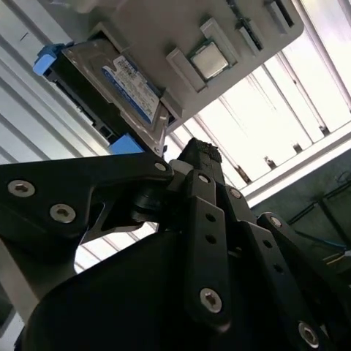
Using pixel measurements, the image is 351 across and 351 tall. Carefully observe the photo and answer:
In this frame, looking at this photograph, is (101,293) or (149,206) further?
(149,206)

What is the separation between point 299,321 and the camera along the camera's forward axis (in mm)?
67

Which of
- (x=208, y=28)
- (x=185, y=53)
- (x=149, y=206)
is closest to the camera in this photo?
(x=149, y=206)

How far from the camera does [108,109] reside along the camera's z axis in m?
0.21

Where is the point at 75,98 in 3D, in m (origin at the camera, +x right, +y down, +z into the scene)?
(-0.070, -0.054, 0.205)

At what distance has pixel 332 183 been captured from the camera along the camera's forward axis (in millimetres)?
1338

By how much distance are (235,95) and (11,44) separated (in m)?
0.27

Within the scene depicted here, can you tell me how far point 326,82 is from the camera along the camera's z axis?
13.37 inches

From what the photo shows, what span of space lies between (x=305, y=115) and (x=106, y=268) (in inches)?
14.06

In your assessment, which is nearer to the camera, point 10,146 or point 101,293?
point 101,293

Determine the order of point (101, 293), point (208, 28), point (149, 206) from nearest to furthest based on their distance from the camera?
point (101, 293) → point (149, 206) → point (208, 28)

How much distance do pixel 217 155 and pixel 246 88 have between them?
0.21 metres

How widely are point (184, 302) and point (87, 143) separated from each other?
360 millimetres

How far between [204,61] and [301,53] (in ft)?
0.37

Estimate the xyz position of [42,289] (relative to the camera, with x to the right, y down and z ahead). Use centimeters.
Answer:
(-3.0, 2.5, 6.5)

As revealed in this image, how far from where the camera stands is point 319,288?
3.65 inches

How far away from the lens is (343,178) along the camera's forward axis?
1320mm

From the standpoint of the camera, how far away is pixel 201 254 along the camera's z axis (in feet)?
0.25

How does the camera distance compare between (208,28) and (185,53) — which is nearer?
(208,28)

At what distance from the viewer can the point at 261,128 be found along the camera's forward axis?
1.221 feet

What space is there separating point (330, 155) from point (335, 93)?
0.08 m

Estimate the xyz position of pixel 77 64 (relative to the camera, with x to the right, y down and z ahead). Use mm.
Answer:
(-66, -75, 195)

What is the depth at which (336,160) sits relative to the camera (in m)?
1.28
